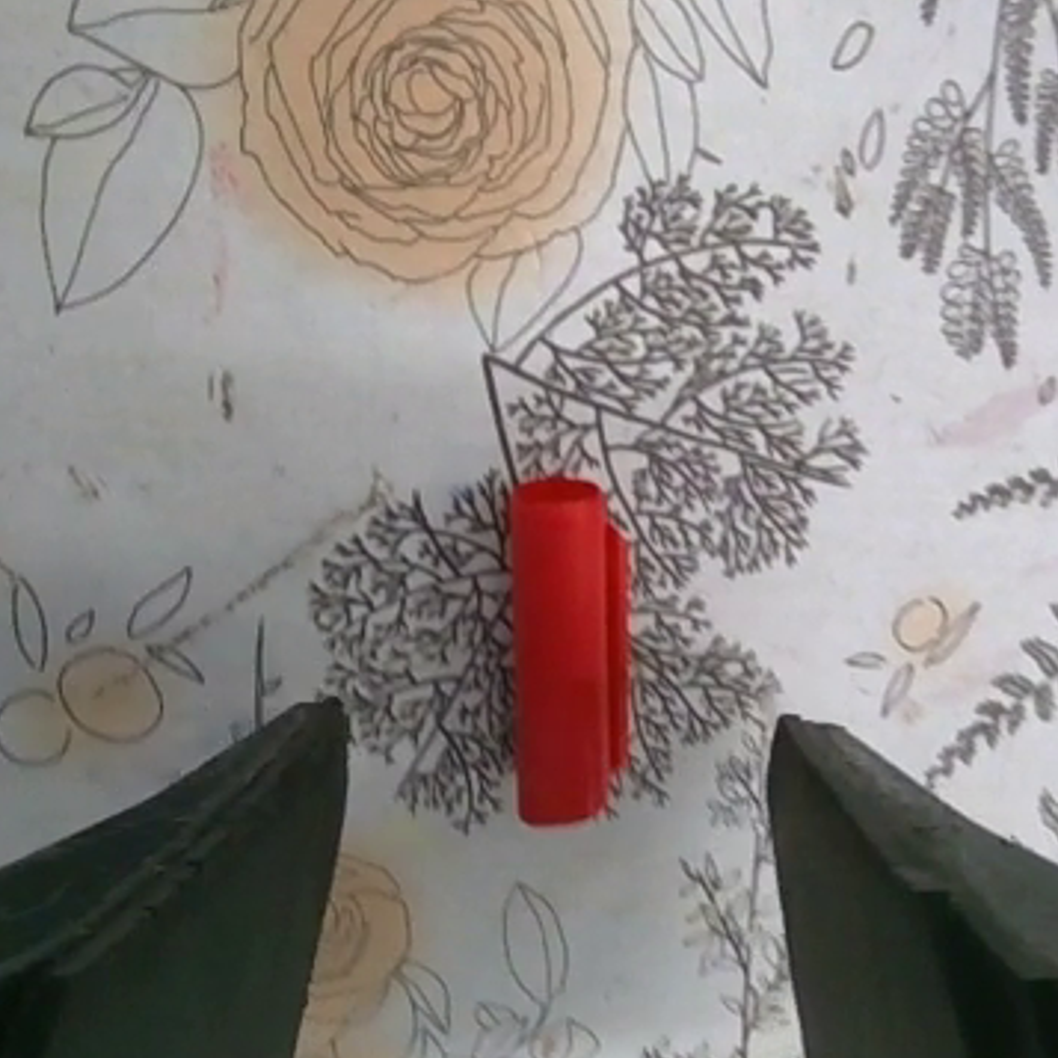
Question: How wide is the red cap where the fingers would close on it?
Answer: ~14 millimeters.

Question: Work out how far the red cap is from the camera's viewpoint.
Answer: ~144 millimeters.

